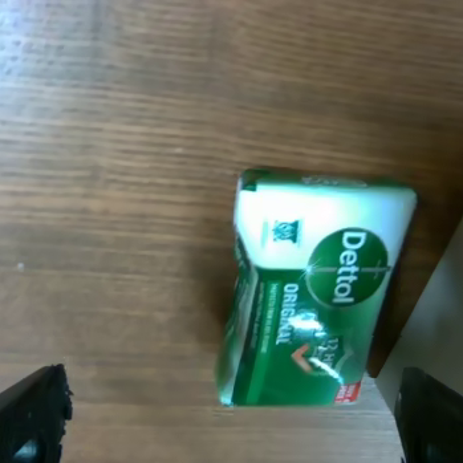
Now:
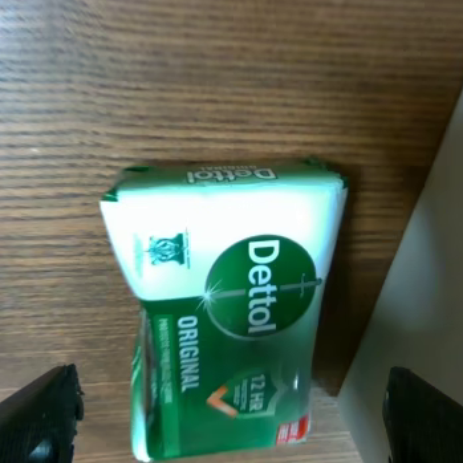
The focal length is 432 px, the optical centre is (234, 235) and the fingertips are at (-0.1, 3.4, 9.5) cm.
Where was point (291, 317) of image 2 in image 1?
[365, 294]
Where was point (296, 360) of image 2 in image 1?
[362, 330]
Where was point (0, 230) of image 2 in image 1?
[139, 209]
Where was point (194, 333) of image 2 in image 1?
[294, 297]
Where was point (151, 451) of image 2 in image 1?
[236, 397]
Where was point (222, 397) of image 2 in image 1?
[303, 354]
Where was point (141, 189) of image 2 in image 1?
[272, 184]
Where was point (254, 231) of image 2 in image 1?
[349, 224]
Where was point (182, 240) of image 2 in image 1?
[297, 225]
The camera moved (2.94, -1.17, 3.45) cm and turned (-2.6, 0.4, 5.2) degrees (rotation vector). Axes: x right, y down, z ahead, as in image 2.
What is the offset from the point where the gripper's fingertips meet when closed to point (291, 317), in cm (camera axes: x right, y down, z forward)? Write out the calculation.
In image 1: (365, 294)
Lens distortion: small
With the camera's turn undone = (365, 294) rotated by (2.6, -0.4, -5.2) degrees = (365, 262)
Shift in x = 365 - 291 = 74 px
Pixels from centre = 365 - 234 = 131 px
Depth = (focal length × move right - pixels from centre × move ahead) / shift = (432 × 2.94 - 131 × 3.45) / 74 = (1270.08 - 451.95) / 74 = 818.13 / 74 = 11.1 cm
Right of the camera = (x - centre x) × depth / focal length = (291 - 234) × 11.1 / 432 = 1.5 cm
Down from the camera = (y - centre y) × depth / focal length = (317 - 235) × 11.1 / 432 = 2.1 cm
From the fingertips = (right, down, depth) - fingertips = (1.5, 2.1, 11.1) - (-0.1, 3.4, 9.5) = (1.6, -1.3, 1.6) cm
Is that point where the fingertips would close? no
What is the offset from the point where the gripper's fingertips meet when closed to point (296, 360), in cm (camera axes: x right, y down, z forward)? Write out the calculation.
In image 1: (362, 330)
Lens distortion: small
With the camera's turn undone = (362, 330) rotated by (2.6, -0.4, -5.2) degrees = (365, 298)
Shift in x = 365 - 296 = 69 px
Pixels from centre = 365 - 234 = 131 px
Depth = (focal length × move right - pixels from centre × move ahead) / shift = (432 × 2.94 - 131 × 3.45) / 69 = (1270.08 - 451.95) / 69 = 818.13 / 69 = 11.9 cm
Right of the camera = (x - centre x) × depth / focal length = (296 - 234) × 11.9 / 432 = 1.7 cm
Down from the camera = (y - centre y) × depth / focal length = (360 - 235) × 11.9 / 432 = 3.4 cm
From the fingertips = (right, down, depth) - fingertips = (1.7, 3.4, 11.9) - (-0.1, 3.4, 9.5) = (1.8, 0.0, 2.4) cm
Is that point where the fingertips would close? no
